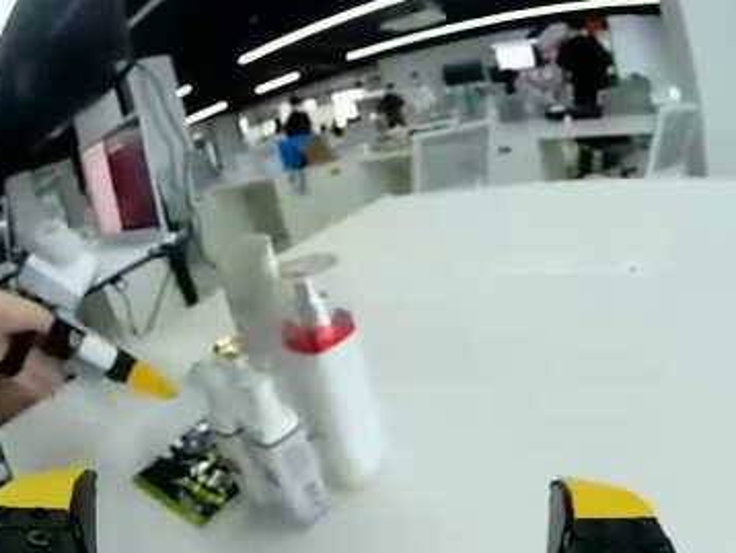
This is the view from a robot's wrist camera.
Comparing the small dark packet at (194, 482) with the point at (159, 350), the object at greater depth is the point at (159, 350).
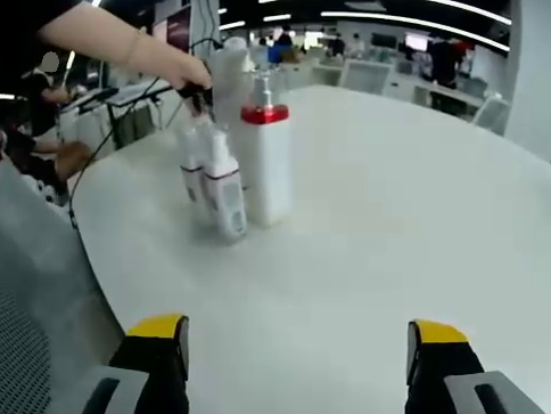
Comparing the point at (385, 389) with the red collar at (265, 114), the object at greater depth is the red collar at (265, 114).
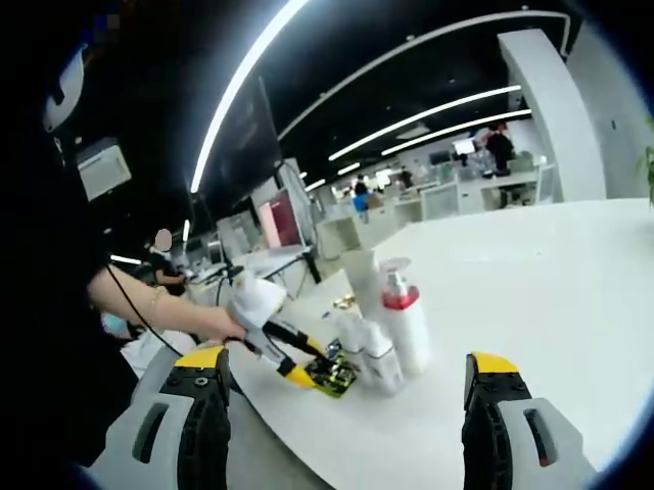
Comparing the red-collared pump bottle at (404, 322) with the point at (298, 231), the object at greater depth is the point at (298, 231).
